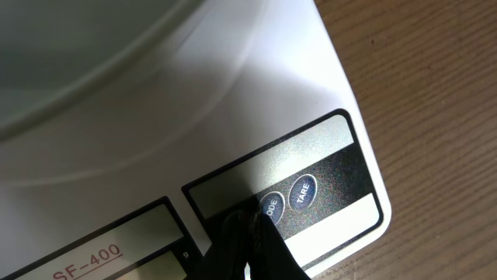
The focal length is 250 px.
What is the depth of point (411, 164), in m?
0.126
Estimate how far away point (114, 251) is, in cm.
8.7
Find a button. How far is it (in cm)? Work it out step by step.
Position in the image: (304, 187)
Edges: (296, 210), (310, 175)
Size in pixels = √((310 - 296)² + (210 - 175)²) = 38 px
Physical size ≈ 1.5 cm
Distance from the camera = focal length × physical size / size in pixels = 250 × 1.5 / 38 = 9.9 cm
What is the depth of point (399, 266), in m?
0.127
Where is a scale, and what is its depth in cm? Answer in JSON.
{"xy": [199, 123], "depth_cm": 8.7}
